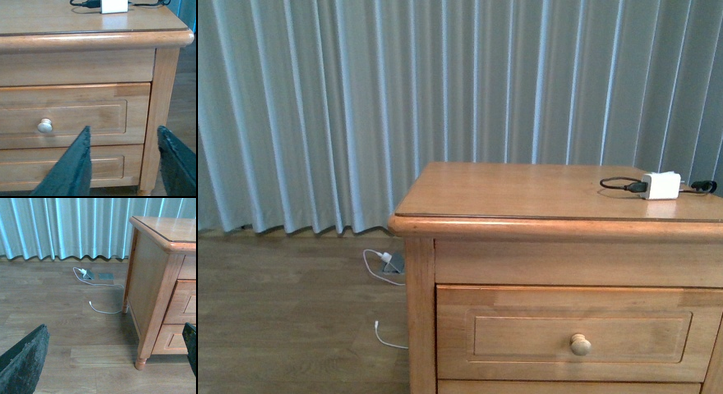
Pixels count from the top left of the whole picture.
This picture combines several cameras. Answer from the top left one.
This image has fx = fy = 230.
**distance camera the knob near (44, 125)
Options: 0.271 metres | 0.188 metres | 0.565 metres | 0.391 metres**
0.391 metres

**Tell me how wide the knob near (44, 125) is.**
0.024 metres.

